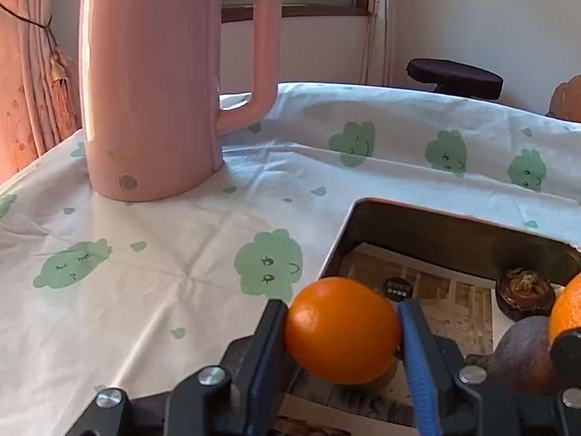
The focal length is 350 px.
If you crop this photo a little at a time from the top edge, which of the small orange @ 340,326 or the tall pink kettle gets cut off first?
Answer:
The tall pink kettle
If the image were mirrored left-to-right, which side would the small orange @ 340,326 be on relative to the tall pink kettle, left or right?
Answer:
Left
If your eyes travel down the frame, which of the small orange @ 340,326 or the tall pink kettle is the final one they meet?
Answer:
The small orange
If things can only be pushed leftward in the camera's view, which of the small orange @ 340,326 or the tall pink kettle should be pushed to widen the gap between them?
Answer:
The tall pink kettle
